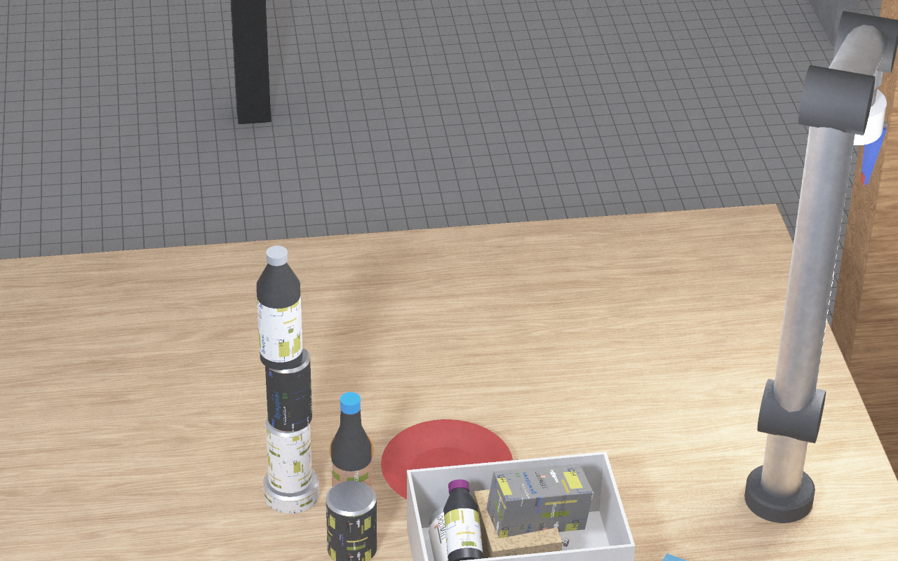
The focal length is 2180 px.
Of the can located at <351, 522> and pixel <405, 86>, the camera is closer to the can located at <351, 522>.
Looking through the camera, pixel <593, 489> is about 3.29 m away.
From the viewpoint of this photo, pixel <184, 252> is 3.82 m away.
From the lens, pixel <320, 313> is about 3.69 m away.
Looking through the camera, pixel <472, 458> is about 3.40 m away.
The box located at <539, 499> lies at a distance from the can located at <351, 522> of about 0.28 m.
